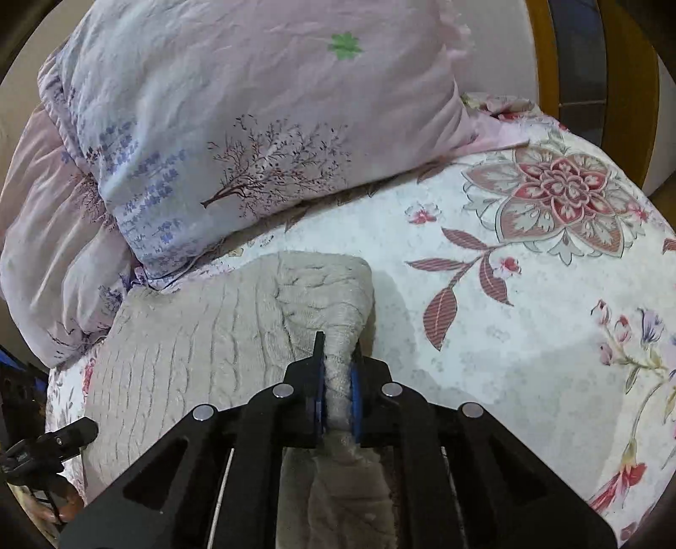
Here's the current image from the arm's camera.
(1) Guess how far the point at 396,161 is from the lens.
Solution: 199 millimeters
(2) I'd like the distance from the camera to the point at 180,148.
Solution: 161 millimeters
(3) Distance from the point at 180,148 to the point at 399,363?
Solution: 218 millimeters
